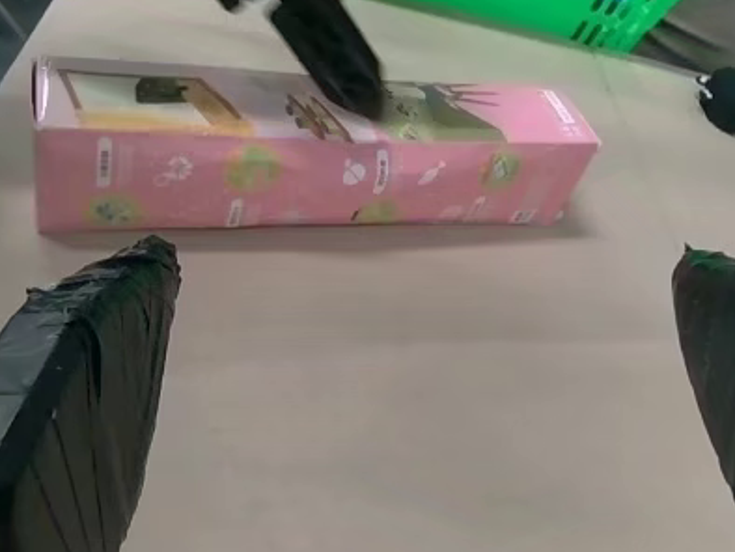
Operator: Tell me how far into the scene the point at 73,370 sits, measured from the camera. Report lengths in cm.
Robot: Somewhere near 6.7 centimetres.
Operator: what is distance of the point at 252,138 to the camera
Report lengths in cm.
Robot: Around 30.6 centimetres.
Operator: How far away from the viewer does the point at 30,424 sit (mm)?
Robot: 61 millimetres or so.
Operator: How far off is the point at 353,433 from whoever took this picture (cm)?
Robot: Approximately 28.2 centimetres.
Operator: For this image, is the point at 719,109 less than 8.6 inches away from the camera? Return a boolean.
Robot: false
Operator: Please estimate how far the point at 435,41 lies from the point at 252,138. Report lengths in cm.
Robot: Estimated: 26.3 centimetres.
